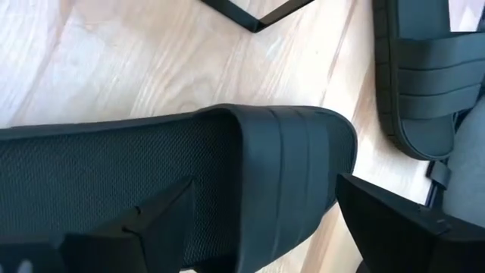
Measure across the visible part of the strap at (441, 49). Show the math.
Physical size: about 2.6 cm
Opposite edges: (440, 38), (443, 68)
Apparent size = sqrt((443 - 440)^2 + (68 - 38)^2) = 30 px
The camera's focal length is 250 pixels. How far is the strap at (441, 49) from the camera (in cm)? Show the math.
Distance from the camera = focal length * physical size / apparent size = 250 * 2.6 / 30 = 21.7 cm
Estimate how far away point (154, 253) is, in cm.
6.6
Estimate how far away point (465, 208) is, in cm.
63.5
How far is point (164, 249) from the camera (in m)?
0.073
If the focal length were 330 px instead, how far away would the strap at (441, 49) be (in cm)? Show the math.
Distance from the camera = focal length * physical size / apparent size = 330 * 2.6 / 30 = 28.6 cm
